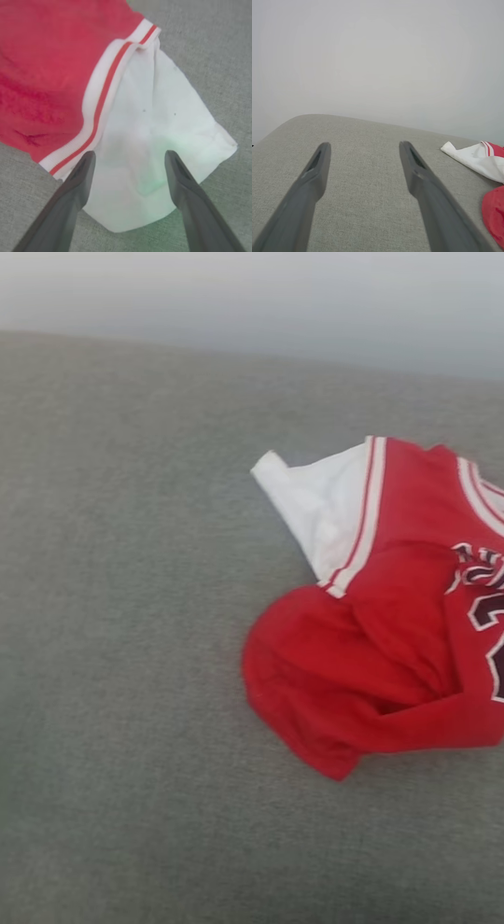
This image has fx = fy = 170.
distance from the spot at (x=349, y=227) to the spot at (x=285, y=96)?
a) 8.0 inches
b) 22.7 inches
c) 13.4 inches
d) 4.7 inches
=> b)
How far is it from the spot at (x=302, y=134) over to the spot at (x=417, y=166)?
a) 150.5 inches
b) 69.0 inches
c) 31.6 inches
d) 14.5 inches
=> d)
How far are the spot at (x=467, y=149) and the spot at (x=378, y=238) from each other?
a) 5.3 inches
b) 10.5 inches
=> b)
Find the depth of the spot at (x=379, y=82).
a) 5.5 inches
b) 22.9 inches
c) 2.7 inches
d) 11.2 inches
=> b)
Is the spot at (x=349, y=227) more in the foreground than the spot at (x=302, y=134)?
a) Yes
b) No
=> a)
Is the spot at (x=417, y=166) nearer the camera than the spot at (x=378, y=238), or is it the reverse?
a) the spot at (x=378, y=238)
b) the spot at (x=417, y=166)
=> b)
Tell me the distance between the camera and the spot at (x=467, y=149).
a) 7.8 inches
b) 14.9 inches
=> b)
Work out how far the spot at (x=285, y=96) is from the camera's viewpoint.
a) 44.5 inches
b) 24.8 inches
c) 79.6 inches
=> b)
